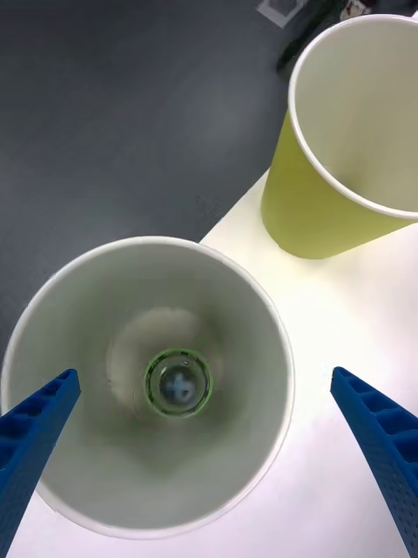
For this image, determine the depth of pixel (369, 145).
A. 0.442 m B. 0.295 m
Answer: A.
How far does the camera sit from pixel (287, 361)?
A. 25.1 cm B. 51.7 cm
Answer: A.
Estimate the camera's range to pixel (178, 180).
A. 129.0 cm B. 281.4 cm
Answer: A.
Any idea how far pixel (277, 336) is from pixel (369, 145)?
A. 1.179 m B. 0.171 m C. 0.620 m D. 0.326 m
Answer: D.
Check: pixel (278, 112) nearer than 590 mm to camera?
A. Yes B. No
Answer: B.
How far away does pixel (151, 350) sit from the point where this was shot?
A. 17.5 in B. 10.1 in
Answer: A.
